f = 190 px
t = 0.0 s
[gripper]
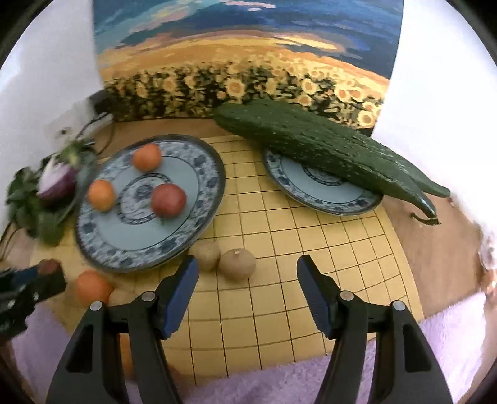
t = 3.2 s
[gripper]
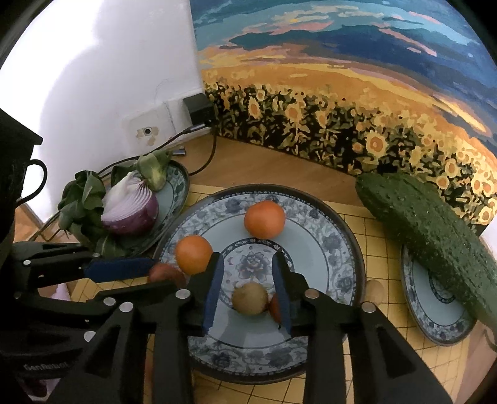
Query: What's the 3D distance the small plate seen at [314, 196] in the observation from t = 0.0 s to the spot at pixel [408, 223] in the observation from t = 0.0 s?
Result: ~13.4 cm.
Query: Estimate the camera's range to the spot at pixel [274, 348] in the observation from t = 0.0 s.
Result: ~10.6 cm.
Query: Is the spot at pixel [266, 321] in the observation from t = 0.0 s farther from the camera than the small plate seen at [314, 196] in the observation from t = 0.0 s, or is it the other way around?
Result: The small plate seen at [314, 196] in the observation from t = 0.0 s.
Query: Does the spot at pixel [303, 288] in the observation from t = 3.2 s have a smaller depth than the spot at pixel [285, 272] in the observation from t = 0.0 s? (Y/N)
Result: Y.
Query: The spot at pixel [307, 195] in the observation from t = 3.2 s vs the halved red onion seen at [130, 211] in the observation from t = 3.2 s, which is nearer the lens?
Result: The halved red onion seen at [130, 211] in the observation from t = 3.2 s.
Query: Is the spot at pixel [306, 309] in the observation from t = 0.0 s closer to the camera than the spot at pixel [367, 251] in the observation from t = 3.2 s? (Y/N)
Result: Y.
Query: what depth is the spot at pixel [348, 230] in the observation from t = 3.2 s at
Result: ~14.8 cm.
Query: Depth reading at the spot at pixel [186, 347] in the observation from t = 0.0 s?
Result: ~10.4 cm.
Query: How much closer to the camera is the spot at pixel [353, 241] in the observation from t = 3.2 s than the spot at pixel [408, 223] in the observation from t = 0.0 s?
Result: 3.1 cm.
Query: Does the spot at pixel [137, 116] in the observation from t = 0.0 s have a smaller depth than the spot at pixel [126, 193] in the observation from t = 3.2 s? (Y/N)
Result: N.
